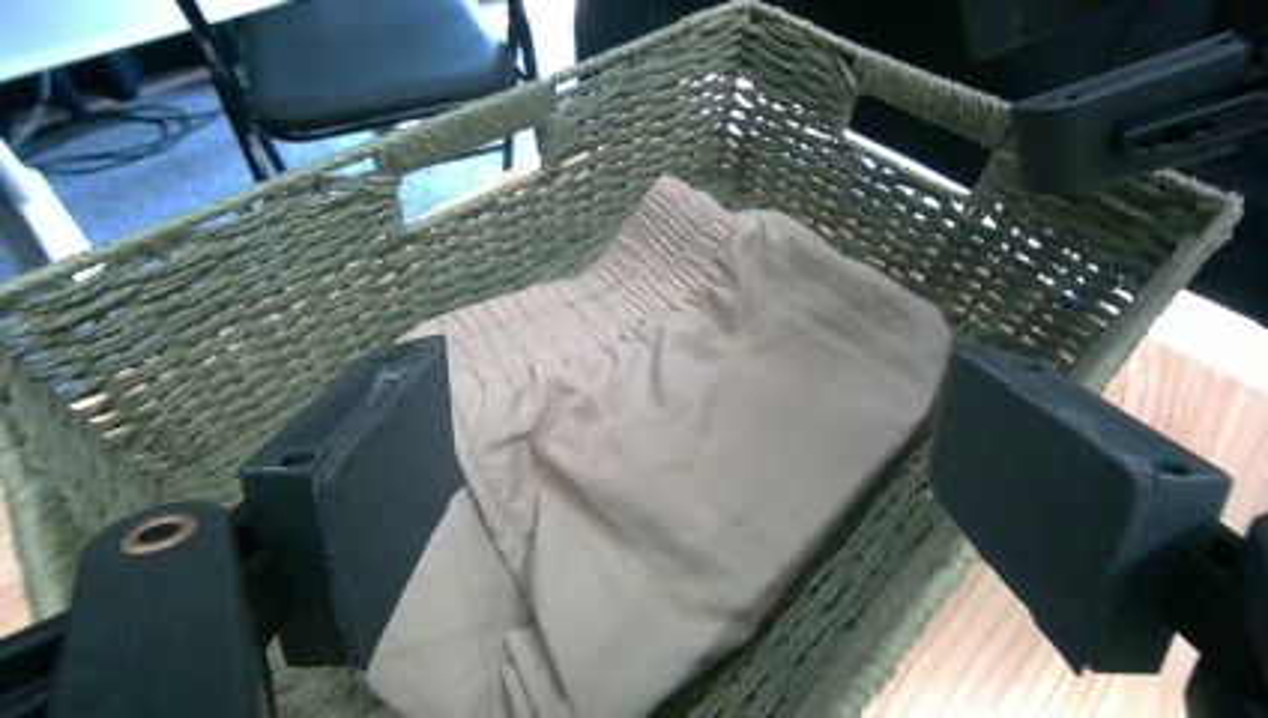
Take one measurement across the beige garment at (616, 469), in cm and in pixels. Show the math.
Physical size ≈ 18.1 cm
Endpoints: (431, 322), (775, 596)
Size in pixels = √((775 − 431)² + (596 − 322)²) = 440 px
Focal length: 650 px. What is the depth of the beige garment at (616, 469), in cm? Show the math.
Distance = focal length × physical size ÷ size in pixels = 650 × 18.1 ÷ 440 = 26.7 cm
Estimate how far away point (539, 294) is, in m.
0.313
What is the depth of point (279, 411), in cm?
31.1
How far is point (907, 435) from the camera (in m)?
0.296
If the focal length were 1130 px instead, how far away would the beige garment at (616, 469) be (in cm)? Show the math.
Distance = focal length × physical size ÷ size in pixels = 1130 × 18.1 ÷ 440 = 46.5 cm
